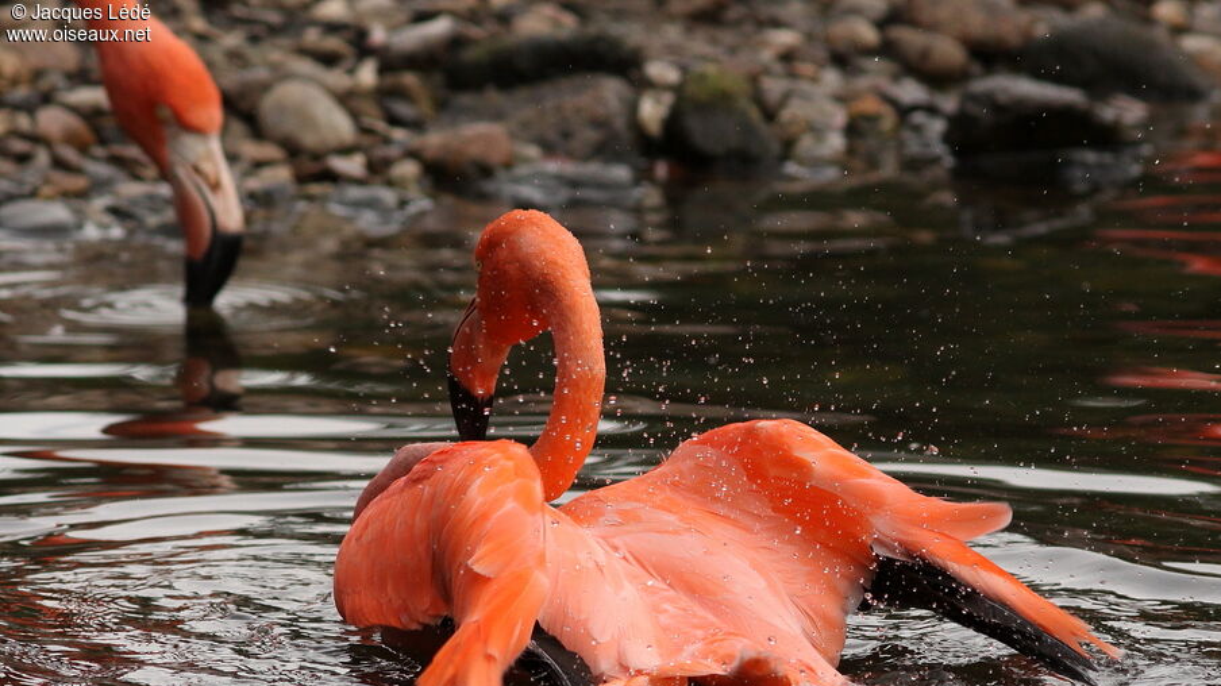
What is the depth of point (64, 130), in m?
12.273
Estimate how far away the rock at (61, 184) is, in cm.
1184.4
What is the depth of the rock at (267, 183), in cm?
1246.1
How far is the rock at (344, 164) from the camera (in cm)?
1276.2
